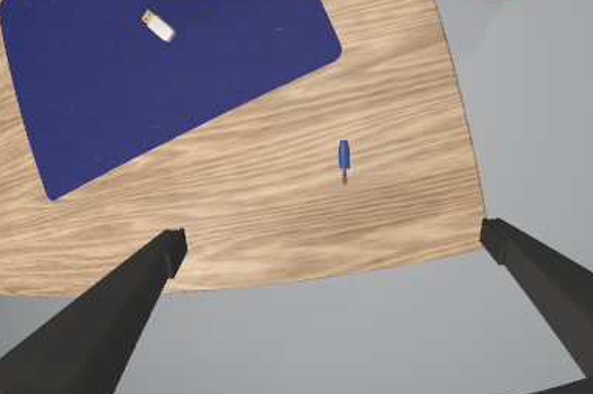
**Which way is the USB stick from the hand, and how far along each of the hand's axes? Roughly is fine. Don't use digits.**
left: fifteen centimetres, up: eight centimetres, forward: twenty-eight centimetres

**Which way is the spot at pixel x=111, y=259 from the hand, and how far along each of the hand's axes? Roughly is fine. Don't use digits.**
left: twenty-three centimetres, down: eighteen centimetres, forward: twenty-eight centimetres

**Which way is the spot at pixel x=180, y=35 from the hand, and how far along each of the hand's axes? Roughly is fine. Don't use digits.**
left: thirteen centimetres, up: seven centimetres, forward: twenty-eight centimetres

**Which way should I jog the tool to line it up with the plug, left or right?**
right

